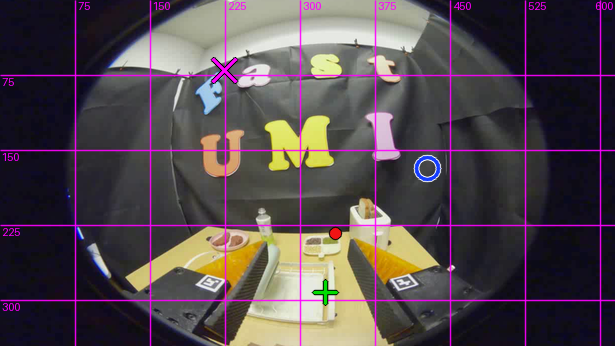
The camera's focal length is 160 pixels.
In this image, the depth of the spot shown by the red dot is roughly 30.2 inches.
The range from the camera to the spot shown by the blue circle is 30.3 inches.
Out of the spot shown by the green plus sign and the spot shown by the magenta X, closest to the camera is the spot shown by the green plus sign.
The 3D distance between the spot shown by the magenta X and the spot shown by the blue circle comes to 61.9 inches.
